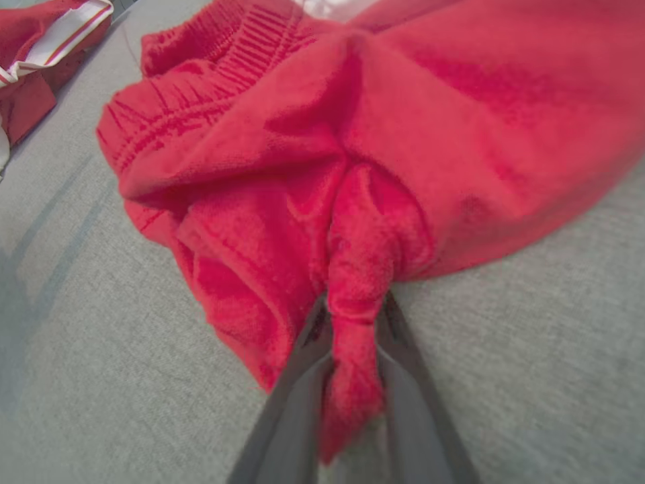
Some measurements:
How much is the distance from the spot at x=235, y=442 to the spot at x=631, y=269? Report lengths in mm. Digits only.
102
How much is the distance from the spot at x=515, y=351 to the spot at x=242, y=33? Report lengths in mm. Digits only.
127
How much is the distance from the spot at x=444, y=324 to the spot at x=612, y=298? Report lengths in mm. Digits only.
34
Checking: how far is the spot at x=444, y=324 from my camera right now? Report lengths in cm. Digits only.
7.4
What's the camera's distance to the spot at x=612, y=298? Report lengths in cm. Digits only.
6.0
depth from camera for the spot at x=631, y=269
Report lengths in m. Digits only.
0.061
